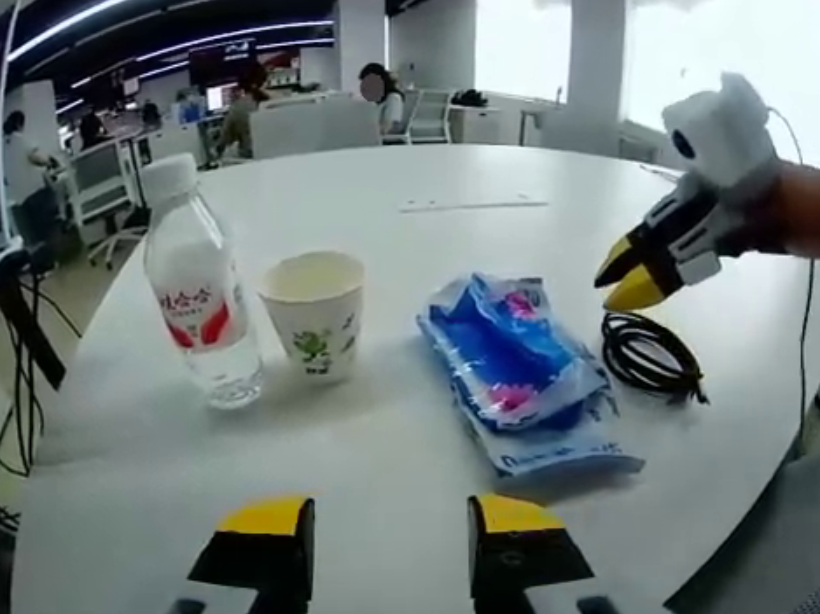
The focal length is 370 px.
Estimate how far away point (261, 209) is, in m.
0.594
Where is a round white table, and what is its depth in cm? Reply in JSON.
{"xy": [399, 448], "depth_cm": 23.1}
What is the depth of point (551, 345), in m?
0.248
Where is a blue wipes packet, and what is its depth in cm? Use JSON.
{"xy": [518, 366], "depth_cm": 25.0}
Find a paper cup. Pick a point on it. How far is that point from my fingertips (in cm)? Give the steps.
Where the fingertips would meet: at (384, 480), depth ≈ 12.4 cm
Paper cup: at (313, 315), depth ≈ 22.6 cm
Ahead = object depth - fingertip depth = 22.6 - 12.4 = 10.2 cm
Right of the fingertips ≈ -4.6 cm
Down from the fingertips ≈ -6.5 cm
Total distance = √(ahead² + right² + down²) = √(10.2² + (-4.6)² + (-6.5)²) = 12.9 cm
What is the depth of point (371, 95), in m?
2.184
